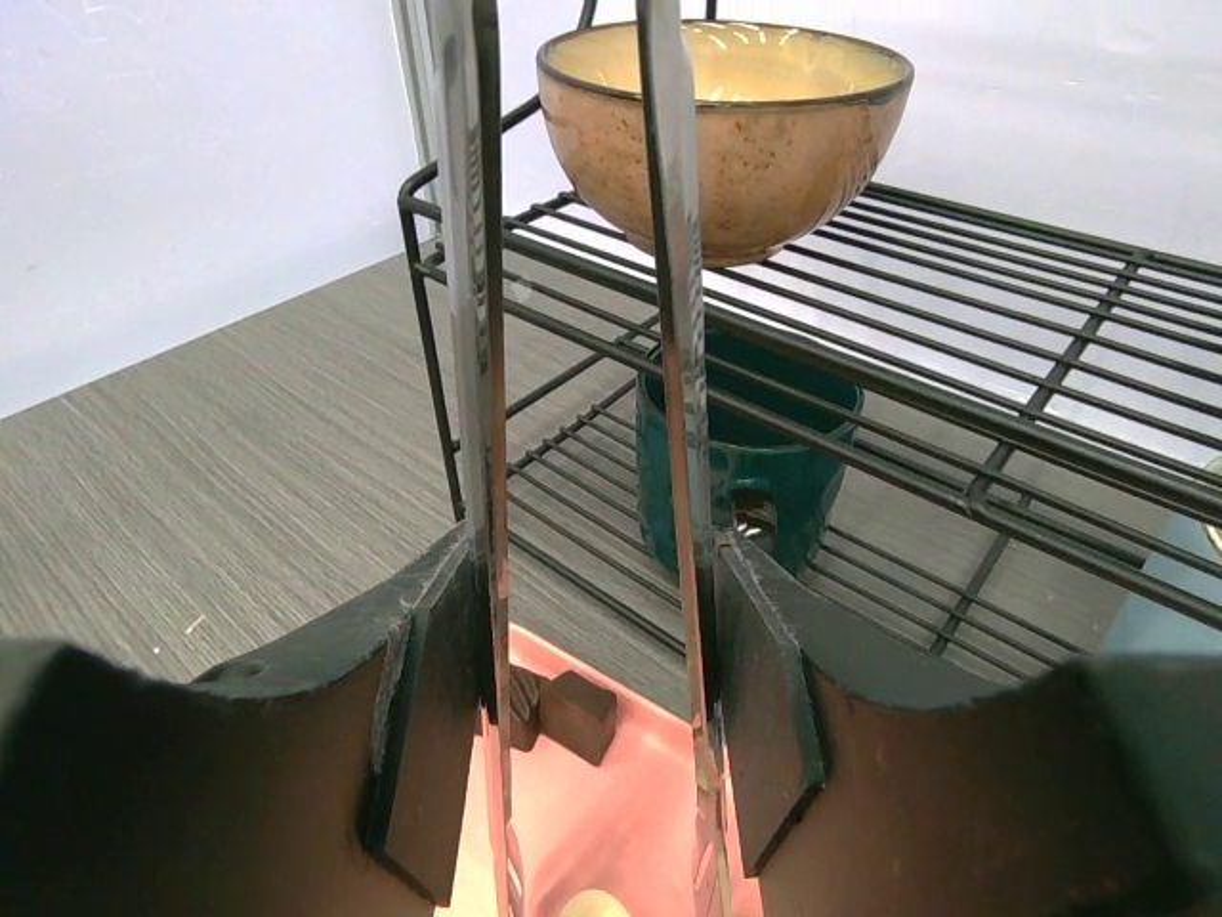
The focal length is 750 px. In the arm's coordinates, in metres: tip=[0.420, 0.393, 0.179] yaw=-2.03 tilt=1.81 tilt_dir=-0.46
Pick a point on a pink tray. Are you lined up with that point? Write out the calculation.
Pink tray: at (608, 826)
Going straight down, the gripper lands at: (607, 892)
Offset right in the picture ~ 0.000 m
Offset up in the picture ~ 0.020 m
Picture right, in the arm's axes = (cos(yaw), sin(yaw)) = (cos(-2.03), sin(-2.03)) = (-0.443, -0.896)
Picture up, in the arm's axes = (-sin(yaw), cos(yaw)) = (0.896, -0.443)
Move = offset right * picture right + offset up * picture up = 0.000 * (-0.443, -0.896) + 0.020 * (0.896, -0.443) = (0.018, -0.009) m
Target = tip + move = (0.420, 0.393) + (0.018, -0.009) = (0.438, 0.384) m
Length of the move = sqrt(0.018**2 + (-0.009)**2) = 0.02012 m
Lined up (within 0.02 m)? 0.02012 >= 0.02, so no
